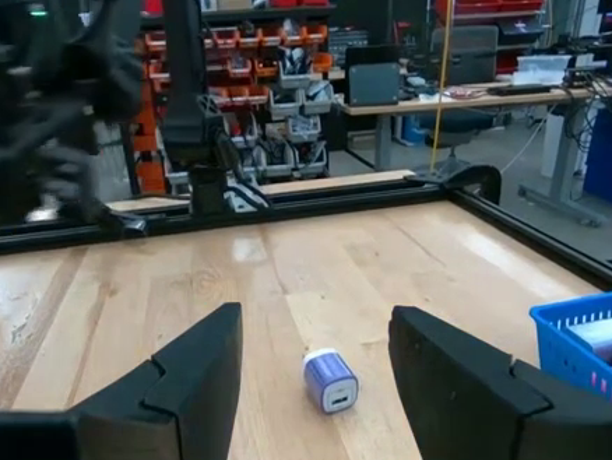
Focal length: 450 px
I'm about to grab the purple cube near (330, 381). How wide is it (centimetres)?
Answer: 3.4 cm.
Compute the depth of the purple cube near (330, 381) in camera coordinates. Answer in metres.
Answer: 0.309 m.
